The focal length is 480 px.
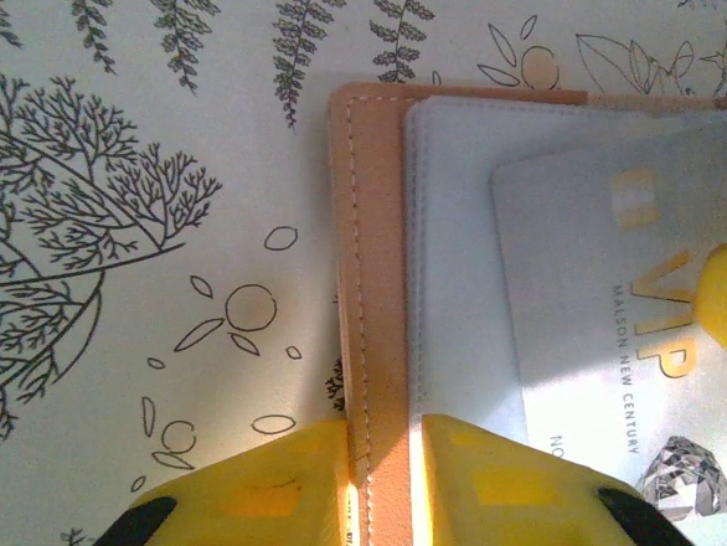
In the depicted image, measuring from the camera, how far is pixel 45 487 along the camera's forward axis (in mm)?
80

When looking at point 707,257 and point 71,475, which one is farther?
point 707,257

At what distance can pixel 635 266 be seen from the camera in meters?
0.102

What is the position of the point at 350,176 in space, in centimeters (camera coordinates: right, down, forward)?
(-0.2, -1.7, 8.7)

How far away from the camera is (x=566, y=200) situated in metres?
0.096

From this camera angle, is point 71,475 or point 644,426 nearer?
point 71,475

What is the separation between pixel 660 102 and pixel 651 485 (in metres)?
0.094

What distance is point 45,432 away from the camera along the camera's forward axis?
7.9cm

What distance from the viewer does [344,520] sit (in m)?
0.083

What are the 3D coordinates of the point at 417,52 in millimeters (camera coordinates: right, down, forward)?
(11, -45, 96)

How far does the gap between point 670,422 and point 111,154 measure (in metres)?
0.128

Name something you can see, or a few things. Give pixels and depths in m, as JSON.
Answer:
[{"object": "fern-printed counter", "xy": [124, 212], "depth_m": 0.081}, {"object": "card holder", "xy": [372, 276], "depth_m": 0.089}]

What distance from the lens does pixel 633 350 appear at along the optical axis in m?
0.104

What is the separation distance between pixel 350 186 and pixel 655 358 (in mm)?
78

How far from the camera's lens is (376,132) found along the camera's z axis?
0.287 feet

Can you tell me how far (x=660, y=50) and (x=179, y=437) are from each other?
14.2 centimetres

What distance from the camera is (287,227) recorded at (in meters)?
0.090
